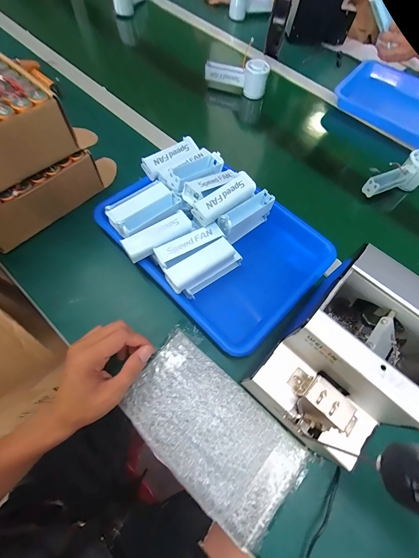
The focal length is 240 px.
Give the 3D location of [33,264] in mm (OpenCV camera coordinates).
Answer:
(-284, -21, 405)

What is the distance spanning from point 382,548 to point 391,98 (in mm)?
1006

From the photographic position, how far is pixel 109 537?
1.198 feet

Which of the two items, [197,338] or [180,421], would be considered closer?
[180,421]

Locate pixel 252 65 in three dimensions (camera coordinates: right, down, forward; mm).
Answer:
(100, -487, 574)

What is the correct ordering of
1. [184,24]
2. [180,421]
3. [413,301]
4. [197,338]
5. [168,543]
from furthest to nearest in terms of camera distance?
[184,24] > [168,543] > [197,338] > [180,421] > [413,301]

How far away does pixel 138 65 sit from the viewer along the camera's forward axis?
0.966 m

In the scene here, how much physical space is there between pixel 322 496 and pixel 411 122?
95.2 cm

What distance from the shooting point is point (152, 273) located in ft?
1.197

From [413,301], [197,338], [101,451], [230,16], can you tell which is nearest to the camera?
[413,301]

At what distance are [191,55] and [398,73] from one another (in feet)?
2.864

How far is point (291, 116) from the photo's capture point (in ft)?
3.509

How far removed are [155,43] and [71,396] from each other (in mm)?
1203

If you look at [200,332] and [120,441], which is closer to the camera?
[200,332]

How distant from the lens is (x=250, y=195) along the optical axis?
383mm

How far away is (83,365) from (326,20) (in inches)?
41.36

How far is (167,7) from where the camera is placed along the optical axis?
0.868 metres

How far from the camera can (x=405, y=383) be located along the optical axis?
190 millimetres

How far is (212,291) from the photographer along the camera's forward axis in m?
0.382

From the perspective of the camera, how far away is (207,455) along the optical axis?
28.0cm

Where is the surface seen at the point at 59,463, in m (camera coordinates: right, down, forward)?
(-0.273, 0.339, 0.439)

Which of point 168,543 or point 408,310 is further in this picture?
point 168,543

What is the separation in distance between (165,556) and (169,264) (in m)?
0.477
